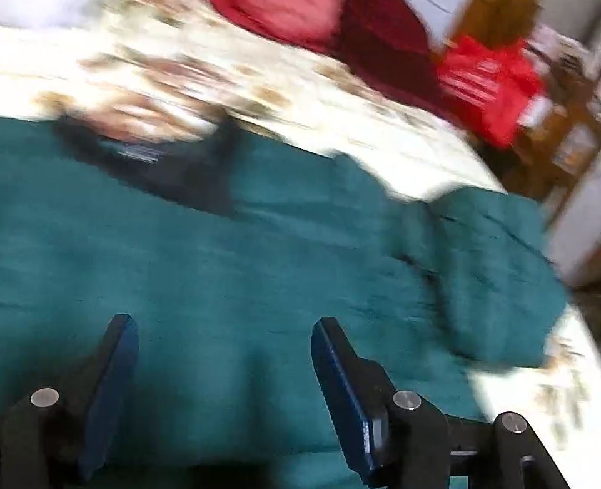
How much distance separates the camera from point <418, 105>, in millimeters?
943 millimeters
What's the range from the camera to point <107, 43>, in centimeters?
42.2 centimeters
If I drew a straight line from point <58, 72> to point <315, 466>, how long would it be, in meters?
0.445 meters
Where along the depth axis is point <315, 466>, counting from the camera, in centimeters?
18.8 centimeters
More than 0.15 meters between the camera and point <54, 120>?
yep
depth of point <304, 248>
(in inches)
10.8 inches
